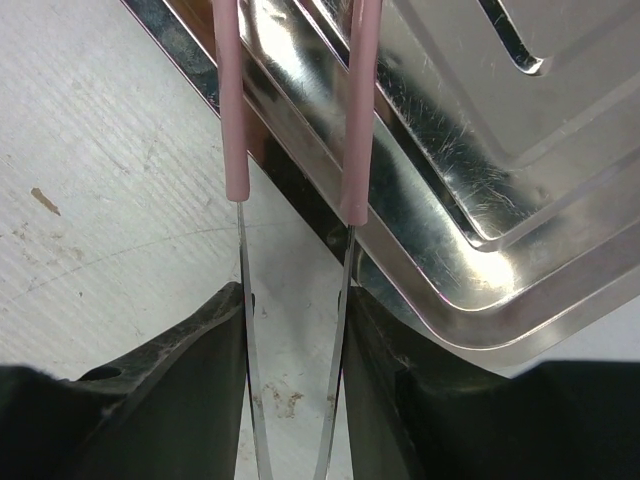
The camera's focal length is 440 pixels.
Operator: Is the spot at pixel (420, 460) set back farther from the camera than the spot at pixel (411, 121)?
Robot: no
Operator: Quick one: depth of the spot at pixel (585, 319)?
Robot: Its depth is about 16.6 centimeters.
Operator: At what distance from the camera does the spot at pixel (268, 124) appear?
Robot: Approximately 14.2 centimeters.
